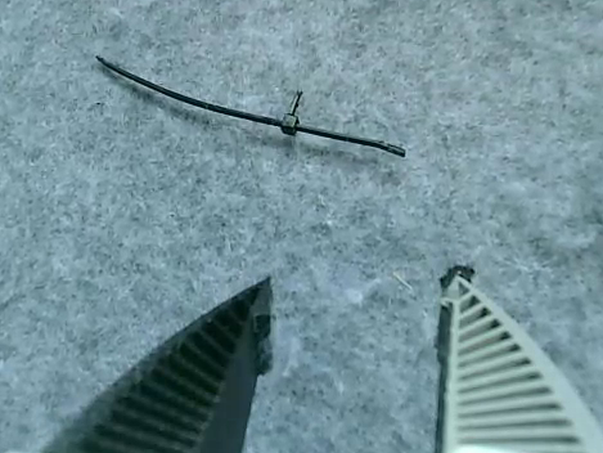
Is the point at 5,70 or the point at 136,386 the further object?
the point at 5,70

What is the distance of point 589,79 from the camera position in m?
0.157

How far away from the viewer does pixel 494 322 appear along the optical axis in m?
0.112

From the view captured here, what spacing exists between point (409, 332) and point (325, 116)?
2.60 inches

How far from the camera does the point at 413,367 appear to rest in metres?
0.148

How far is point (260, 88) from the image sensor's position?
17.8cm

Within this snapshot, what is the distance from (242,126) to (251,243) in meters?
0.037

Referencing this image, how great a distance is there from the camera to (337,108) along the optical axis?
17.0 cm

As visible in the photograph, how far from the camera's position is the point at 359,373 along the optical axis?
0.150m

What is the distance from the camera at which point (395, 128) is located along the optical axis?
0.165 meters

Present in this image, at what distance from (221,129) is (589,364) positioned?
117 mm

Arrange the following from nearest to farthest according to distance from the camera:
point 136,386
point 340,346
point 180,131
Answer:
point 136,386 < point 340,346 < point 180,131

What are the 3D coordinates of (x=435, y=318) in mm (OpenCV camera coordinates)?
(34, 23, 150)

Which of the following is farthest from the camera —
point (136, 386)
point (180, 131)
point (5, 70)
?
point (5, 70)

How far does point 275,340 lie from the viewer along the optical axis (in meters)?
0.157

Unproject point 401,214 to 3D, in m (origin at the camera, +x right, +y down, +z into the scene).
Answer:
(0.027, -0.003, 0.158)

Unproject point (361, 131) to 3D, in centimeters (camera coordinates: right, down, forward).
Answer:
(1.7, -2.7, 16.7)

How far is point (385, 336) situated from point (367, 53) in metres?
0.083

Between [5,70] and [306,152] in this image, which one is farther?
[5,70]

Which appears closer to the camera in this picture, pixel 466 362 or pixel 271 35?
pixel 466 362

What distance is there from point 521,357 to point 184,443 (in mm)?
58

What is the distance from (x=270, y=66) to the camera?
0.179 m

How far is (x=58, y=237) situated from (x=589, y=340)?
15.1 cm
